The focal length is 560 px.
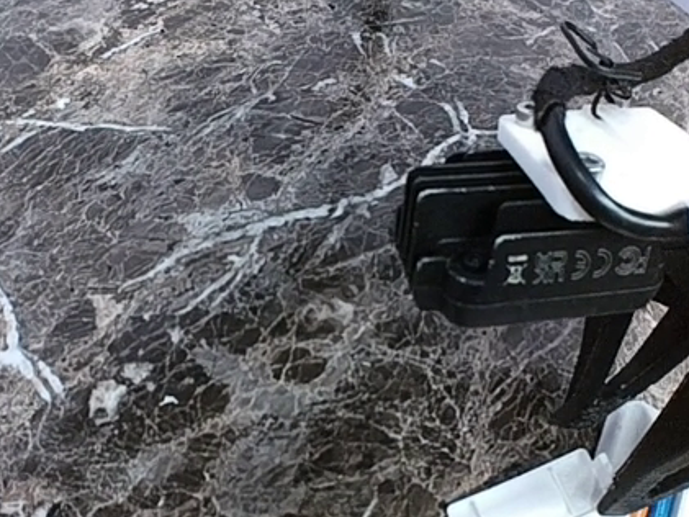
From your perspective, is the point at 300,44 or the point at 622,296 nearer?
the point at 622,296

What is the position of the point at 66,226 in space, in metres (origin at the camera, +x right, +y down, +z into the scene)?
(-0.116, -0.014, 0.215)

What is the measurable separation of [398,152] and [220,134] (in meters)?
0.085

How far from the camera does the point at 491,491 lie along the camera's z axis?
0.179m

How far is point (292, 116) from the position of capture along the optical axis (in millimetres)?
270

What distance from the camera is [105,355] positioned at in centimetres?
18.8

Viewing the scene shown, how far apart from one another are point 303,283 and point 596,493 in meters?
0.135

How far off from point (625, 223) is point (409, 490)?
0.128 m

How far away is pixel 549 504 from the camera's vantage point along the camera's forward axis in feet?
0.564

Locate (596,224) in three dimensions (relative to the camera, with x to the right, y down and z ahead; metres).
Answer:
(0.045, -0.006, 0.094)

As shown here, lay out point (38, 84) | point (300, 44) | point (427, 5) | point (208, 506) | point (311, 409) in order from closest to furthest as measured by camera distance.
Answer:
point (208, 506)
point (311, 409)
point (38, 84)
point (300, 44)
point (427, 5)

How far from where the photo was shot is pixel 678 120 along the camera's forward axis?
0.340 m

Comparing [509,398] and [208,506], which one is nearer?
[208,506]

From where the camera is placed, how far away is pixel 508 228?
0.306 ft

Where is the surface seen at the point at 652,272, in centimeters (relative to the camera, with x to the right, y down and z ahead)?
(6.4, 0.2, 10.4)

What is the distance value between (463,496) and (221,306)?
0.112 m

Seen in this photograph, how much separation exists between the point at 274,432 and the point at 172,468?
0.037 meters

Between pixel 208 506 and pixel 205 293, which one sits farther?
pixel 205 293

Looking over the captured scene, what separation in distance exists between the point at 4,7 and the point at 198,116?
0.185m

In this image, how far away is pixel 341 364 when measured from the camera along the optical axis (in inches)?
7.95

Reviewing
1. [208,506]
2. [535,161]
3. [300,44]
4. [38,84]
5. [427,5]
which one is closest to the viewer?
[535,161]

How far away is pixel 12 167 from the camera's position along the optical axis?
0.745ft

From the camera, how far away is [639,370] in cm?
17.8
